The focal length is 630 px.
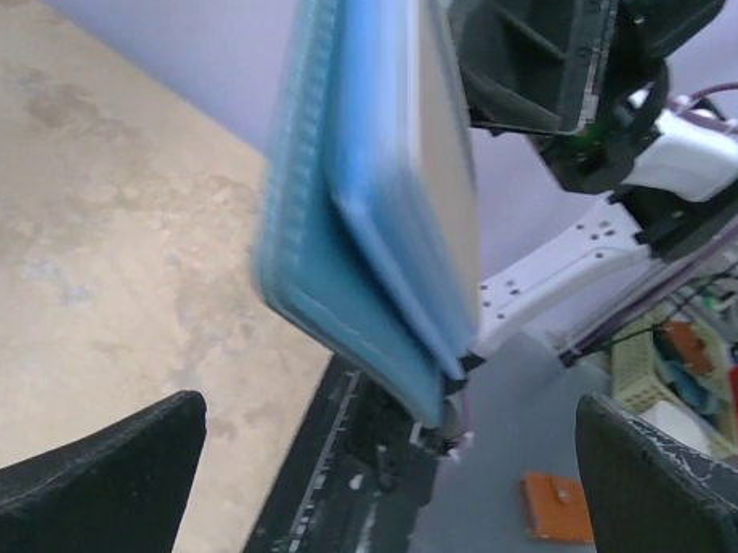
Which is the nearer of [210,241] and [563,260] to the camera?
[563,260]

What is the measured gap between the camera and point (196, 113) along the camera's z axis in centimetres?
85.9

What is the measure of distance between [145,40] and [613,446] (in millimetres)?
898

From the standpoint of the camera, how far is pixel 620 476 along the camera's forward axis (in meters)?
0.11

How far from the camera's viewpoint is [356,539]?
0.59 metres

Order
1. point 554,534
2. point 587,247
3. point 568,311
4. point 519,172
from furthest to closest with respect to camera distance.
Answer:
point 568,311, point 519,172, point 554,534, point 587,247

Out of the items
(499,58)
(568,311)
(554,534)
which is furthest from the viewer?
(568,311)

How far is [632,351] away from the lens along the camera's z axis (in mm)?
970

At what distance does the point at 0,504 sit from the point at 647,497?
93 millimetres

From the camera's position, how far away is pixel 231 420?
0.61 m

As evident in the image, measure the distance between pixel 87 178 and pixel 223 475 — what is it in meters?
0.35

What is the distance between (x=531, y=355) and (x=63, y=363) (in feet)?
2.04

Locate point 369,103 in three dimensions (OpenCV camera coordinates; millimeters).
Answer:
(0, -22, 81)

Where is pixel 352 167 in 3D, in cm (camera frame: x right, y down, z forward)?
(-0.2, -1.4, 8.0)

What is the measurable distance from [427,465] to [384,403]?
0.09 metres

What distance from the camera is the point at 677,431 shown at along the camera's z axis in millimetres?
855

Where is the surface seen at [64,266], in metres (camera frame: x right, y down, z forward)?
(-0.286, -0.009, 0.616)

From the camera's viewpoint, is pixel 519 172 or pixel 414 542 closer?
pixel 414 542

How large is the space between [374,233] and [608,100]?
28.3 cm

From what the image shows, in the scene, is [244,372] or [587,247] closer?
[587,247]

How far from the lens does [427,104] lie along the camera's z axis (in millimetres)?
91

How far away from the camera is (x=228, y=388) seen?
625mm

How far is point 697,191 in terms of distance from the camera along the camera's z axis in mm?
489
